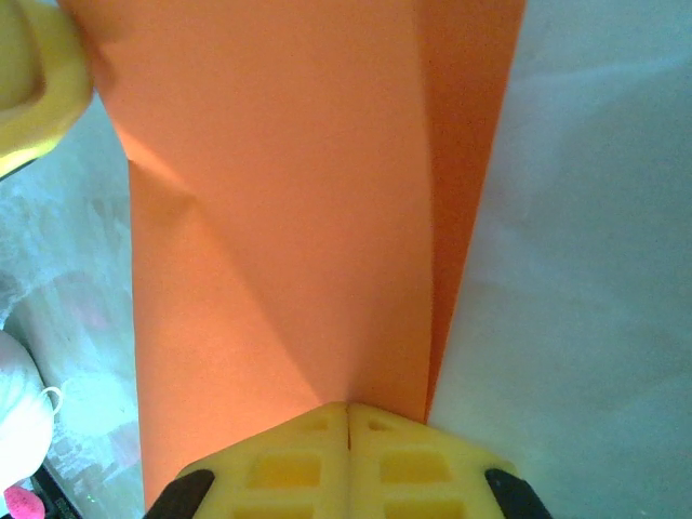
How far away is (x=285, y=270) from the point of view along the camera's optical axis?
0.09 meters

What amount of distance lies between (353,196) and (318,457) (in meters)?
0.04

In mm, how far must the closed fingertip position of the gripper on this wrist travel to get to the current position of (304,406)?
13

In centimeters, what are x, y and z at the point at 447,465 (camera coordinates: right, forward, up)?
(1.6, 6.5, -3.1)

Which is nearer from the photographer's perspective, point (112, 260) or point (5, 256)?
point (112, 260)

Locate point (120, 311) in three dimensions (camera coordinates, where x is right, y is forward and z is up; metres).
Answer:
(-0.088, 0.164, -0.019)

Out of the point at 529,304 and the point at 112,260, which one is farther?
the point at 112,260

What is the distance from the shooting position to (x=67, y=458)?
32.2 centimetres

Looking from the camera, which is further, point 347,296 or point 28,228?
point 28,228

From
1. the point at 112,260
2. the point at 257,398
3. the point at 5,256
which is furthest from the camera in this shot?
the point at 5,256

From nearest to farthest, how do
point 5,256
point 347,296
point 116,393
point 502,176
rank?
point 502,176
point 347,296
point 116,393
point 5,256

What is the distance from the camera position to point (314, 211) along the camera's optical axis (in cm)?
8.1

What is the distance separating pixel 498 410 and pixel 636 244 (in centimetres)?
3.3

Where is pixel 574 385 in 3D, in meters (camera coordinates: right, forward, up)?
(0.032, 0.060, -0.017)

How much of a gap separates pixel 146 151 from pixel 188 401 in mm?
80

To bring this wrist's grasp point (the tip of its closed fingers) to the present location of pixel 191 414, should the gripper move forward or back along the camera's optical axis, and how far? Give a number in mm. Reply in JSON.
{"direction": "forward", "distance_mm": 49}

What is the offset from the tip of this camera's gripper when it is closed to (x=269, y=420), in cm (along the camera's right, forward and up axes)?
(-2.1, 1.9, -0.6)

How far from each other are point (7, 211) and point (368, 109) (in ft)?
0.83

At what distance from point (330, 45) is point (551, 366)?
0.06 m

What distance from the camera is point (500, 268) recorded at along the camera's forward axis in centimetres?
6.2

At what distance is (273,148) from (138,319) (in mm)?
97

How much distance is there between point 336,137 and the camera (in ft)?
0.24

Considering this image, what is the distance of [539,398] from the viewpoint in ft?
0.21

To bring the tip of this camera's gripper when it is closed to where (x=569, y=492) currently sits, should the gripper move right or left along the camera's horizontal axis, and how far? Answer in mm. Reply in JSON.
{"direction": "right", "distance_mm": 34}

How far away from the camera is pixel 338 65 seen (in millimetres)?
68

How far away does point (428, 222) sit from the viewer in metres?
0.07

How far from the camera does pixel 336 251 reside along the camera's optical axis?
0.08 metres
